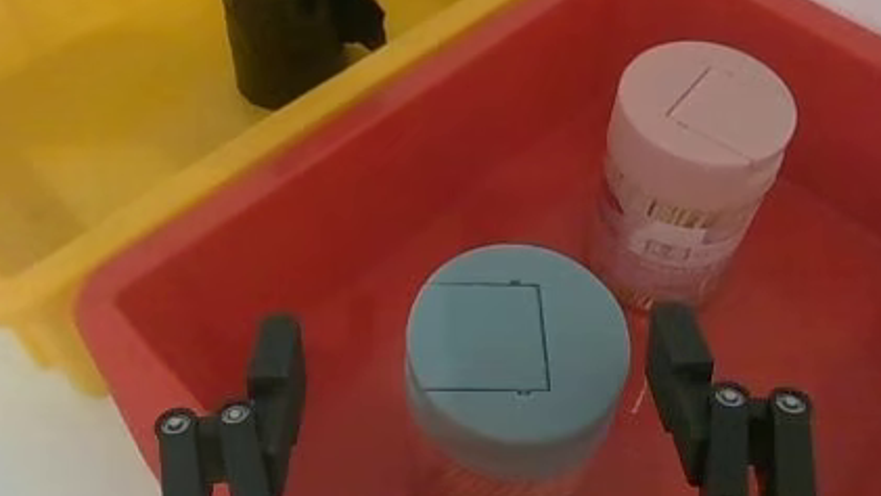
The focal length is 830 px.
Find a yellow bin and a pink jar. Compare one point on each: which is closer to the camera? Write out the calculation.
Yellow bin: pixel (21, 11), depth ≈ 33.9 cm
Pink jar: pixel (697, 158), depth ≈ 21.8 cm
Compare the depths: 21.8 < 33.9
Closer: pink jar
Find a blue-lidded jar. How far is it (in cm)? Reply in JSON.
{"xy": [517, 356], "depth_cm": 17.4}
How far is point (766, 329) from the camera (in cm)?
26.9
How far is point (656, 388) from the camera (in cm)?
16.9
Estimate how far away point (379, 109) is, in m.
0.245
